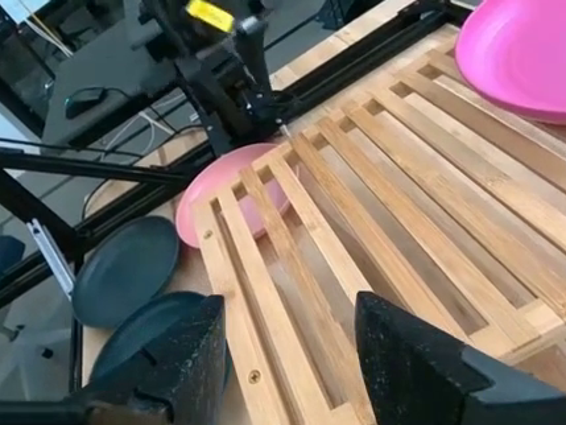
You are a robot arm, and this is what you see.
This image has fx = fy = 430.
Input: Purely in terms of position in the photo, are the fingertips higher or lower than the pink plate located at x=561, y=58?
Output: lower
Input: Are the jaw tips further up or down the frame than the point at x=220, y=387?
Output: up
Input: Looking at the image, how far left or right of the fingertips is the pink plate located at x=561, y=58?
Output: right by 19.9 centimeters
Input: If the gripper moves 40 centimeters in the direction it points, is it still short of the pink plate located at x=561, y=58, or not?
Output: no
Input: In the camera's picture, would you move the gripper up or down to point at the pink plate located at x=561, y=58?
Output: up
